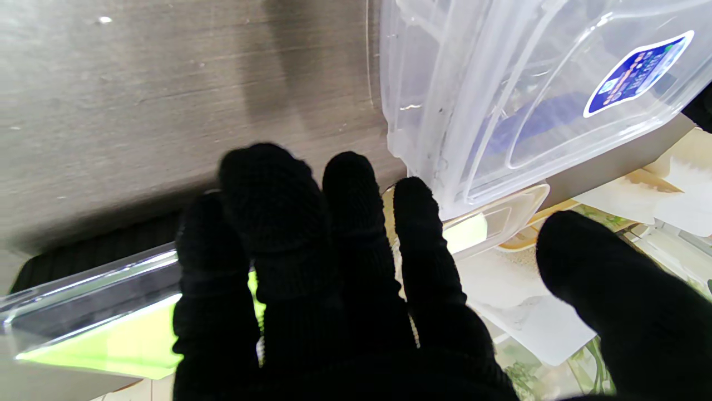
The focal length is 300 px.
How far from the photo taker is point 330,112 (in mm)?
181

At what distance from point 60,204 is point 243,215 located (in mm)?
165

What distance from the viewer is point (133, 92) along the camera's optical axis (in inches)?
5.00

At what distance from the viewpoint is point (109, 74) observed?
11.8 centimetres

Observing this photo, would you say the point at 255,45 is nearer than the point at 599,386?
Yes

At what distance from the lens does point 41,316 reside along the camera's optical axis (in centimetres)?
14.2

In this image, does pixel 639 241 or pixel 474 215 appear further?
pixel 639 241

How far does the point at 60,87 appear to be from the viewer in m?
0.114

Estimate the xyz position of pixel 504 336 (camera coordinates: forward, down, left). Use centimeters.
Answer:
(41.6, 19.1, -19.5)

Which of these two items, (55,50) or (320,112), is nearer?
(55,50)

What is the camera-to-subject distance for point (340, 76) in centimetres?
16.5

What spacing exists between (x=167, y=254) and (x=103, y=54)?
0.094 meters

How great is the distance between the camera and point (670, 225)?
23.08 inches

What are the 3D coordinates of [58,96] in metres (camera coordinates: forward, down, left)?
(0.116, -0.039, 0.119)

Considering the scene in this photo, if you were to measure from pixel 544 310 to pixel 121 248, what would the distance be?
506 mm

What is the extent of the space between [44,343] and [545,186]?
0.358 metres

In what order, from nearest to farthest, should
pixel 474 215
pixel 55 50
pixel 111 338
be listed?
1. pixel 55 50
2. pixel 111 338
3. pixel 474 215

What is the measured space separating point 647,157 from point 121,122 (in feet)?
3.004

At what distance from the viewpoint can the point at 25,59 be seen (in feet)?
0.340

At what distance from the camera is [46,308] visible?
0.464 ft

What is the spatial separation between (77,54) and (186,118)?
44mm

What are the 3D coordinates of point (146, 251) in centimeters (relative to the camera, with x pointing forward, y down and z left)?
(15.4, 2.8, 11.1)

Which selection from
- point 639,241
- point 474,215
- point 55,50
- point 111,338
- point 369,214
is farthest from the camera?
point 639,241
